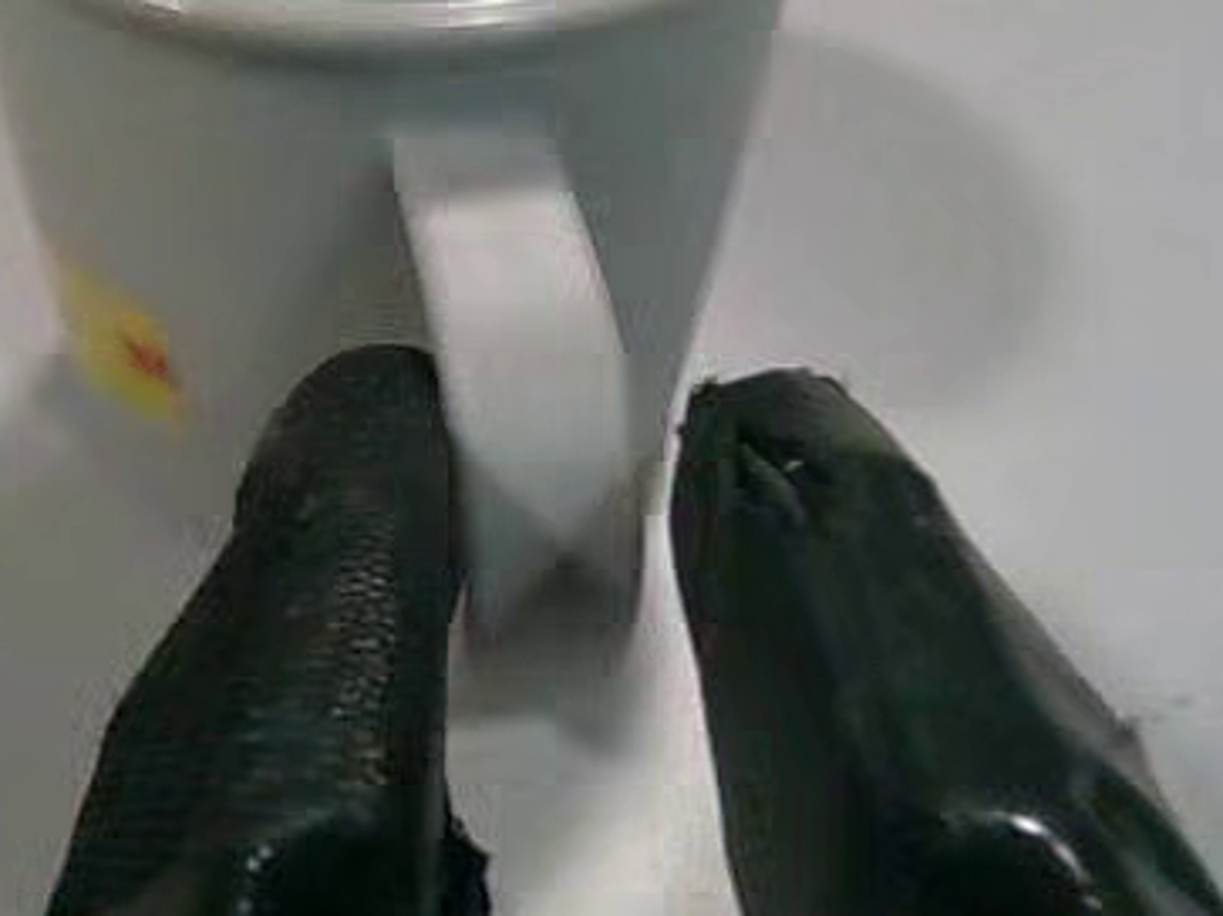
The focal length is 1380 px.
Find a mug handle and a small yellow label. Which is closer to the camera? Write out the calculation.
Mug handle: at (510, 281), depth ≈ 8.8 cm
Small yellow label: at (122, 348), depth ≈ 14.4 cm
Compare the depths: 8.8 < 14.4
Answer: mug handle
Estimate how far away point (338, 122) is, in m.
0.101
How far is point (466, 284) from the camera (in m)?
0.088
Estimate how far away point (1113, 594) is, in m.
0.169
